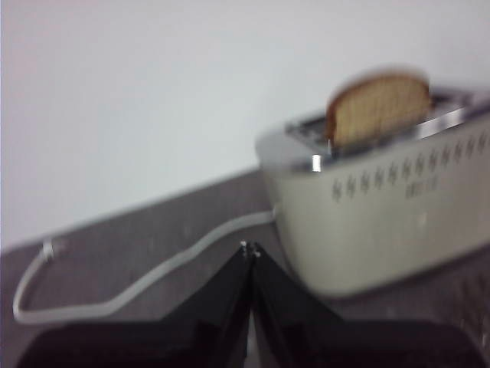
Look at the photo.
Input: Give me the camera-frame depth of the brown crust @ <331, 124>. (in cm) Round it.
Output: 33 cm
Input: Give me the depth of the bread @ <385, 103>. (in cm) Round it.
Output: 32 cm
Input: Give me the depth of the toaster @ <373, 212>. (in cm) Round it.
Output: 32 cm
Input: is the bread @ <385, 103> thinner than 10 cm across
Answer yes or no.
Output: yes
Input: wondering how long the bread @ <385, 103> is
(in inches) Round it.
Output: 4 in
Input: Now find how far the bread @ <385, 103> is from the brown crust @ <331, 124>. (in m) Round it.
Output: 0.05 m
